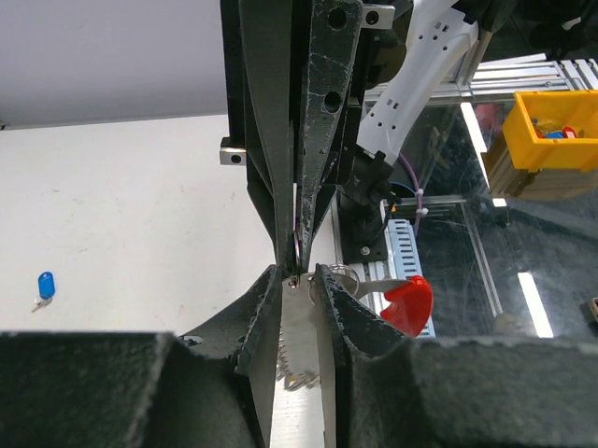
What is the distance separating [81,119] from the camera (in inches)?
31.80

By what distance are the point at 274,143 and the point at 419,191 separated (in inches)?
19.62

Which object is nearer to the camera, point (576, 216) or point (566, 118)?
point (576, 216)

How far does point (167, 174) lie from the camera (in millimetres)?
670

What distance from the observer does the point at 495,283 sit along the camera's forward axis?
540 mm

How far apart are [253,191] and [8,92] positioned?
2.716 feet

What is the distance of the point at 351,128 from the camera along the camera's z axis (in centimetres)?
19.6

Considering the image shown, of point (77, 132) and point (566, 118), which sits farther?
point (77, 132)

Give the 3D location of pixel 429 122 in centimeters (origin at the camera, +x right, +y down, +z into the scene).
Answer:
(25.1, -20.3, 70.6)

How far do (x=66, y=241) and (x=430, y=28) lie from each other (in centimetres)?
63.4

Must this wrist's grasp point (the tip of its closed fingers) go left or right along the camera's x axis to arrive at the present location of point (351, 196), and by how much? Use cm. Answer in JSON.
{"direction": "right", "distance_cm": 7.2}

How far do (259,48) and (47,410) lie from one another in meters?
0.151

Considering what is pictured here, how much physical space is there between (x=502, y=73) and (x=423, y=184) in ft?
1.149

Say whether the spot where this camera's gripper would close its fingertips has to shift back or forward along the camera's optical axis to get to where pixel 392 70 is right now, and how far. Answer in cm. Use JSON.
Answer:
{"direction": "forward", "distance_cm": 14.8}

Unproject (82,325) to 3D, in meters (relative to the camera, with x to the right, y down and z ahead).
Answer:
(-0.321, 0.145, 0.538)

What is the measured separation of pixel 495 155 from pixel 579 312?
0.293m

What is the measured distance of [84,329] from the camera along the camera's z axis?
0.535m

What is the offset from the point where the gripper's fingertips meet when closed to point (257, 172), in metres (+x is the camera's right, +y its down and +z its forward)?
(-0.023, -0.048, 0.051)

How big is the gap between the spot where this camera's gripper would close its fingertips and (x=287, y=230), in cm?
1.9

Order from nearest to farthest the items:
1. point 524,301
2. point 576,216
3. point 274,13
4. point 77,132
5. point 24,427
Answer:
point 24,427 < point 274,13 < point 524,301 < point 576,216 < point 77,132

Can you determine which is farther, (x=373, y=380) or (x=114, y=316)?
(x=114, y=316)

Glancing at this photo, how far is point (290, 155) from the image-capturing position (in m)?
0.160

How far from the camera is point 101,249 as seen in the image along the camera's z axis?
0.600 m

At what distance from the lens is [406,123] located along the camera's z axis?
0.472 metres

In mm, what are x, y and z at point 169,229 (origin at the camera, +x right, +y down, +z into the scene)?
(-217, 2, 612)

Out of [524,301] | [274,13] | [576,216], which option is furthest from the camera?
[576,216]

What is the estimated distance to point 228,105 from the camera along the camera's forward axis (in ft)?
0.634
